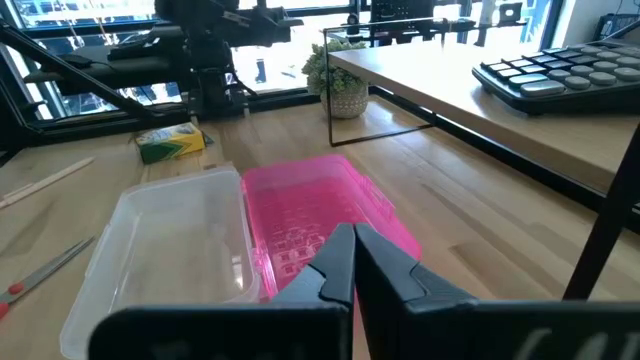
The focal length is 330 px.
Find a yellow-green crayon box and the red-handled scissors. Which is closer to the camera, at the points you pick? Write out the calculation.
Yellow-green crayon box: pixel (165, 143), depth ≈ 51.0 cm
Red-handled scissors: pixel (18, 289), depth ≈ 29.0 cm
Comparison: 29.0 < 51.0
Closer to the camera: red-handled scissors
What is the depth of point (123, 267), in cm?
31.1
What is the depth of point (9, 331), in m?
0.256
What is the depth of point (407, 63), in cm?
37.8
